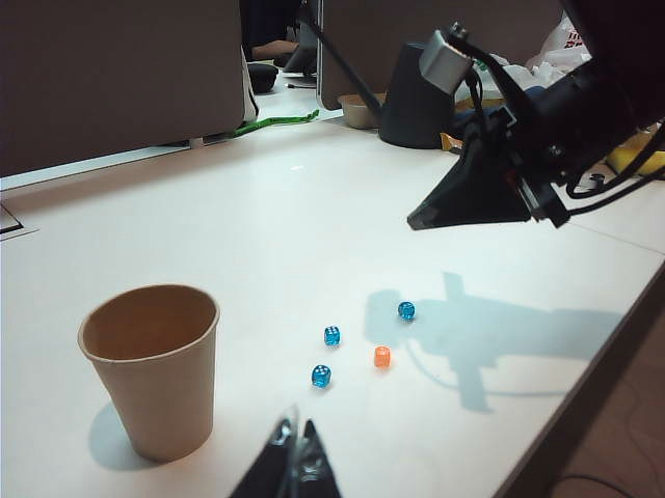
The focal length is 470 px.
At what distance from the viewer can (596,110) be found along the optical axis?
0.285 meters

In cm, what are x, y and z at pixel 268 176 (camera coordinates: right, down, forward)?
(-11.5, -11.6, 74.3)

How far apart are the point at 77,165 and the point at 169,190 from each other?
0.625 feet

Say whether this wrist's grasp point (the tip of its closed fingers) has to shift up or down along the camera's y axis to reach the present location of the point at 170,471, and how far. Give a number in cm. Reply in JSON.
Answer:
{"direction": "down", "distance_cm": 9.9}

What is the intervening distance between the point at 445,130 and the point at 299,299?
571 mm

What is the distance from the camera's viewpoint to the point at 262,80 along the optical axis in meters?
1.250

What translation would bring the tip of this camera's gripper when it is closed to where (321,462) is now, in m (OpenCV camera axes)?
(-0.003, 0.095, 0.202)

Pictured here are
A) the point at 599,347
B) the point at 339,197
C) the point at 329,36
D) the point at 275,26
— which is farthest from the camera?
the point at 275,26

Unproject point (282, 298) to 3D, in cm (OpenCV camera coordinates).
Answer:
(-5.8, 4.7, 46.0)

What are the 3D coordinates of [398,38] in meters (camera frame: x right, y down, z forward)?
(0.128, -0.474, 1.061)

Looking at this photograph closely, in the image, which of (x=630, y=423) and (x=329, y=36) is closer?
(x=329, y=36)

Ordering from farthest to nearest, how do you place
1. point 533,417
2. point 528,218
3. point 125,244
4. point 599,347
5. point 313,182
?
1. point 313,182
2. point 125,244
3. point 599,347
4. point 533,417
5. point 528,218

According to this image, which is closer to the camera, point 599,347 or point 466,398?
point 466,398

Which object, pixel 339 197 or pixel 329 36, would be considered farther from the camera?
pixel 329 36

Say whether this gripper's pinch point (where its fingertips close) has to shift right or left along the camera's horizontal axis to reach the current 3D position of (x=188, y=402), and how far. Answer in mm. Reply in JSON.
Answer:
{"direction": "left", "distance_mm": 80}

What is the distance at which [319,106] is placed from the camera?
1168mm

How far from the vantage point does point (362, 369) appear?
0.378 m

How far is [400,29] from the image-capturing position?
105.4 cm

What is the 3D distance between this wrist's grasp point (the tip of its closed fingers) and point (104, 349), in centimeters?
22.6

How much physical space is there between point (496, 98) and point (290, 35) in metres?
1.200

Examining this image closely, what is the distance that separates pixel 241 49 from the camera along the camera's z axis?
83.3 cm

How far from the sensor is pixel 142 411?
268 millimetres

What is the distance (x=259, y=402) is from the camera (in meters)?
0.344

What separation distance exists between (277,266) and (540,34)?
4.531ft

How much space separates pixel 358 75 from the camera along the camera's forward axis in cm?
104.4

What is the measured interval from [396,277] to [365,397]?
17.5 centimetres

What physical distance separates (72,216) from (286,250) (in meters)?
0.282
